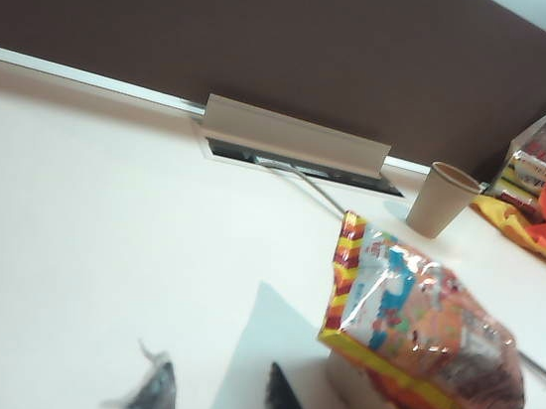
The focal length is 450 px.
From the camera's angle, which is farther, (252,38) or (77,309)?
(252,38)

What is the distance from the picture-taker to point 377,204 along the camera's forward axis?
73.1 centimetres

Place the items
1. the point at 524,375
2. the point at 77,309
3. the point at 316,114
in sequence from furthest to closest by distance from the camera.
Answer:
the point at 316,114 > the point at 524,375 > the point at 77,309

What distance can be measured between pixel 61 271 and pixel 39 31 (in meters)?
0.400

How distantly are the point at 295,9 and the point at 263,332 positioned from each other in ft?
1.611

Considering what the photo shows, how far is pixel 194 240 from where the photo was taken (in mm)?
447

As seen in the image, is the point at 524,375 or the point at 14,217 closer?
the point at 14,217

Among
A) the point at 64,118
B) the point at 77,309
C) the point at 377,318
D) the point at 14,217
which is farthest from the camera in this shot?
the point at 64,118

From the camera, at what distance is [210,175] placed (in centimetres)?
58.2

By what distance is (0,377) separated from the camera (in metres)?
0.261

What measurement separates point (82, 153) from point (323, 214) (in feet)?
1.031

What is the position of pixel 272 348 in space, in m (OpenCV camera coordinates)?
(0.000, 0.118, 0.369)

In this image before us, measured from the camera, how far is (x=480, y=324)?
0.313 metres

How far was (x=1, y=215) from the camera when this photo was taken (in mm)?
369

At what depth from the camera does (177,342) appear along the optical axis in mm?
334

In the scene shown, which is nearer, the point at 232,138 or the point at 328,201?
the point at 328,201

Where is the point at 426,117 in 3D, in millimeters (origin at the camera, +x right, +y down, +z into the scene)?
(293, -166, 869)

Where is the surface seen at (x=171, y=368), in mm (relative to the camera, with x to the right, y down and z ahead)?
(-70, 113, 310)

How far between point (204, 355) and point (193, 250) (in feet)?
0.404

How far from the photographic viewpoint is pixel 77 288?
339 mm

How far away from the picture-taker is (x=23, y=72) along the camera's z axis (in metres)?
0.609

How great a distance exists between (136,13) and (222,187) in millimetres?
270
